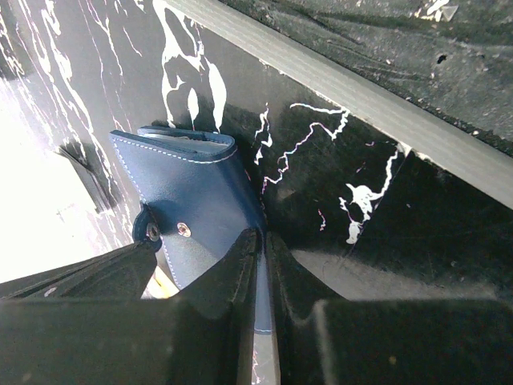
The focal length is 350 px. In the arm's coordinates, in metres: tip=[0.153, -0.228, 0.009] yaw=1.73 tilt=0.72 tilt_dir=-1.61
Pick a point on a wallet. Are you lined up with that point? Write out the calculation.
Wallet: at (182, 164)
Going straight down, the gripper lands at: (267, 232)
Offset right in the image ~ -0.029 m
Offset up in the image ~ 0.031 m
Image right, in the arm's axes = (cos(yaw), sin(yaw)) = (cos(1.73), sin(1.73)) = (-0.159, 0.987)
Image up, in the arm's axes = (-sin(yaw), cos(yaw)) = (-0.987, -0.159)
Move = offset right * image right + offset up * image up = -0.029 * (-0.159, 0.987) + 0.031 * (-0.987, -0.159) = (-0.026, -0.034) m
New position = tip + move = (0.153, -0.228) + (-0.026, -0.034) = (0.127, -0.262) m
Length of the move = sqrt((-0.026)**2 + (-0.034)**2) = 0.043 m
Lined up (within 0.02 m)? 0.043 >= 0.02, so no
